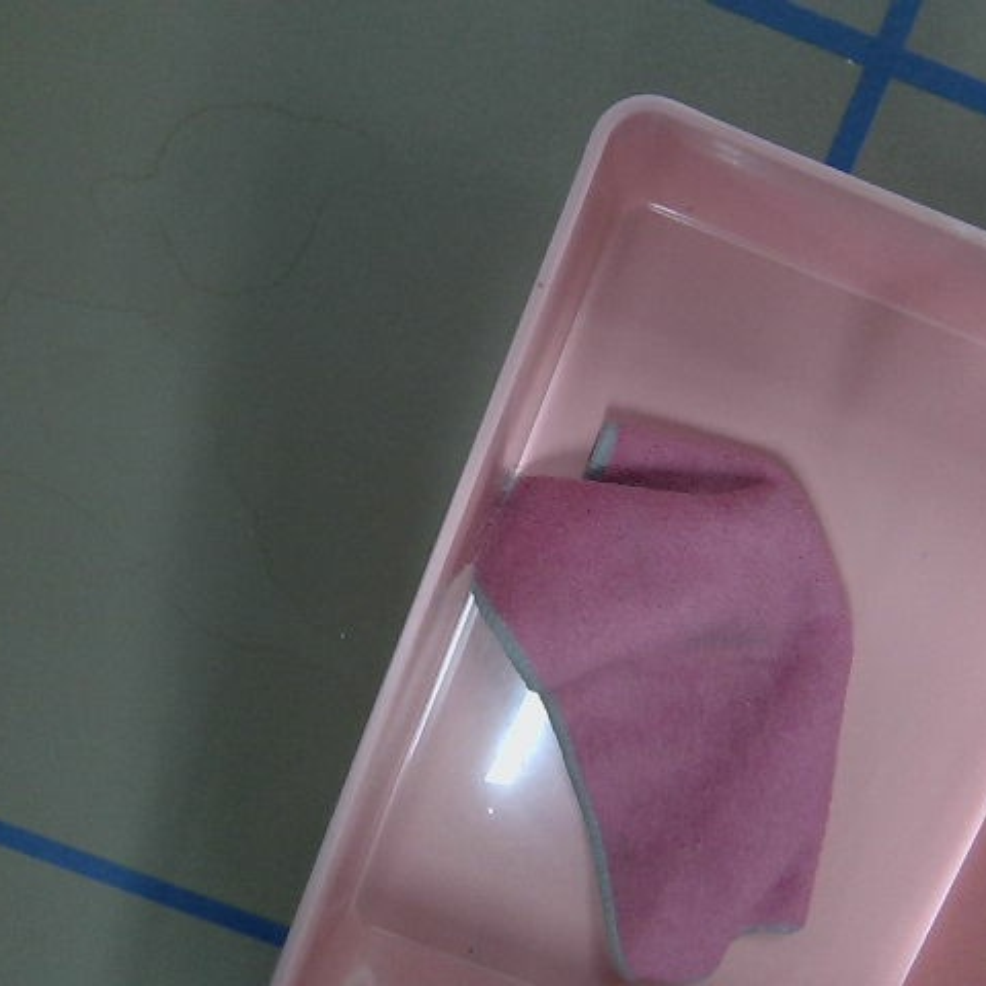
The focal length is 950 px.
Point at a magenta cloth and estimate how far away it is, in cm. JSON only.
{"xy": [662, 596], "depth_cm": 33.4}
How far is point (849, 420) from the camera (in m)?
0.35
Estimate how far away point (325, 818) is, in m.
0.38
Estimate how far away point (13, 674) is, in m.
0.37
